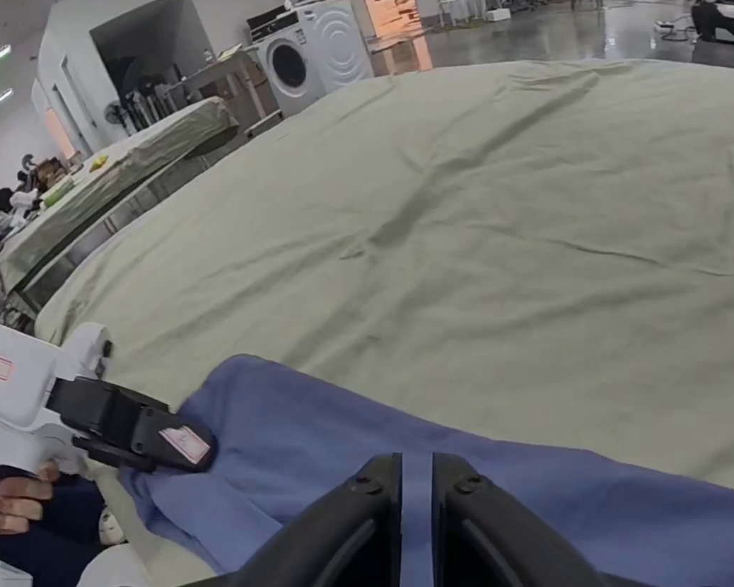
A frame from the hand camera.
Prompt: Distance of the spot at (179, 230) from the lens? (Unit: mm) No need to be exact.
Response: 662

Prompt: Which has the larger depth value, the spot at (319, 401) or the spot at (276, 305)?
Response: spot at (276, 305)

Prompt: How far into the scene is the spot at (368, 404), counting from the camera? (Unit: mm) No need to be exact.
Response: 253

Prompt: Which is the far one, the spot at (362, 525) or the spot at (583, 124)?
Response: spot at (583, 124)

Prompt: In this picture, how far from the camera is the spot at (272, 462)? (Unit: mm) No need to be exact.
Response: 245

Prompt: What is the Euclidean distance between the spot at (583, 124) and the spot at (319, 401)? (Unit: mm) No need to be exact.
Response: 496

